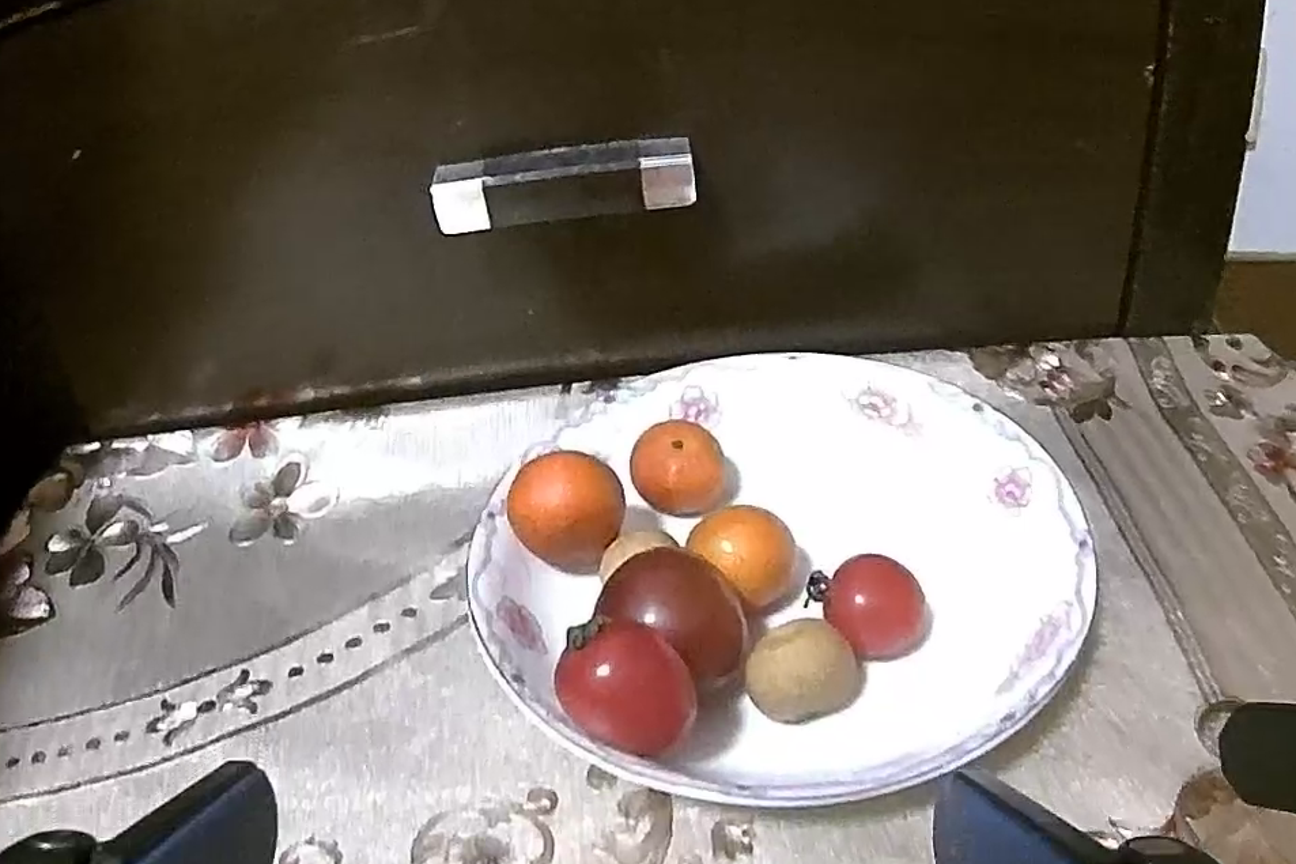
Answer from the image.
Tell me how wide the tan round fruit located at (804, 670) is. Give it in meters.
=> About 0.030 meters
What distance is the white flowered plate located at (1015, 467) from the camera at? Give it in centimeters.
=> About 29.4 centimeters
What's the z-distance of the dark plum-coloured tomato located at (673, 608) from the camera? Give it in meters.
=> About 0.252 meters
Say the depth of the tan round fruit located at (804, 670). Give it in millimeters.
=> About 252 millimeters
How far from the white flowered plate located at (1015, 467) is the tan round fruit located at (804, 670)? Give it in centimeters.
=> About 10.3 centimeters
